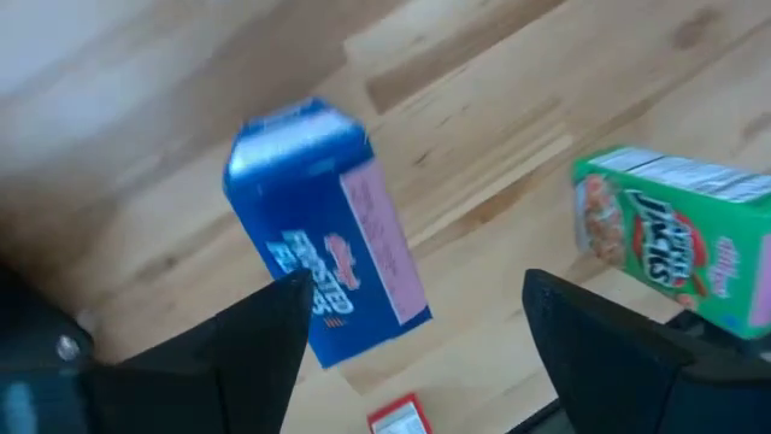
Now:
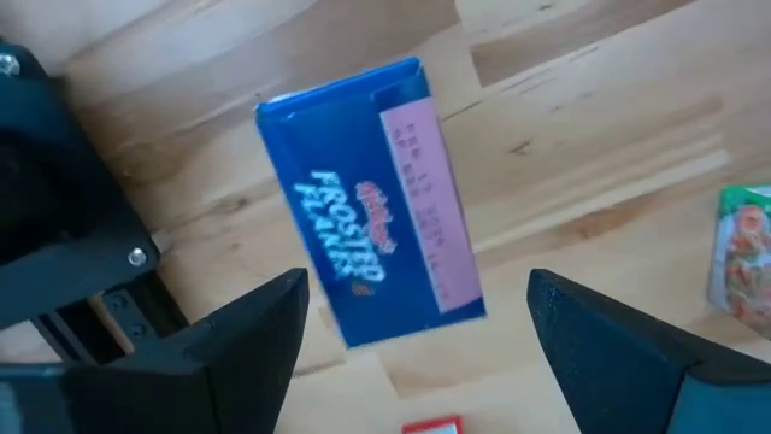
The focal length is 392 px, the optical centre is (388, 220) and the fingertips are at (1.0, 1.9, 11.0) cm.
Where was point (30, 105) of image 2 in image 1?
out of view
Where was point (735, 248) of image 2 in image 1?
[588, 207]
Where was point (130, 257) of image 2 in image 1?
[59, 349]
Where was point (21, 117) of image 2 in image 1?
out of view
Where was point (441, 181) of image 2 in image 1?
[390, 222]
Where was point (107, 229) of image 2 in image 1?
[26, 326]
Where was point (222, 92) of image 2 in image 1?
[124, 160]
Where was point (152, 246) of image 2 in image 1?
[79, 330]
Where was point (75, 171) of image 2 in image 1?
out of view
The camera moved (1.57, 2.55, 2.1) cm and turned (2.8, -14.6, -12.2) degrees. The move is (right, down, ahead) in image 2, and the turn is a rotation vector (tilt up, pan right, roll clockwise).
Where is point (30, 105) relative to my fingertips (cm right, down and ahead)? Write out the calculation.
Same point in image 1: out of view, so can't triangulate
Depth ≈ 19.1 cm
Right of the camera ≈ -17.7 cm
Down from the camera ≈ -5.7 cm
From the fingertips = (right, down, depth) - fingertips = (-17.7, -5.7, 19.1) - (1.0, 1.9, 11.0) = (-18.7, -7.6, 8.1) cm
Between the fingers? no
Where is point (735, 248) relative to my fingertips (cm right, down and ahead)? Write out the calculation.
Same point in image 1: (588, 207)
Lens distortion: small
Without the rotation = (588, 207) rotated by (-2.8, 14.6, 12.2) degrees = (732, 288)
Disparity in y = 288 - 248 = 40 px
Pixels from centre = 288 - 220 = 68 px
Depth = (focal length × move down - pixels from centre × move ahead) / disparity = (392 × 2.55 - 68 × 2.1) / 40 = (999.6 - 142.8) / 40 = 856.8 / 40 = 21.4 cm
Right of the camera ≈ 19.2 cm
Down from the camera ≈ 1.6 cm
From the fingertips = (right, down, depth) - fingertips = (19.2, 1.6, 21.4) - (1.0, 1.9, 11.0) = (18.2, -0.3, 10.4) cm
Between the fingers? no
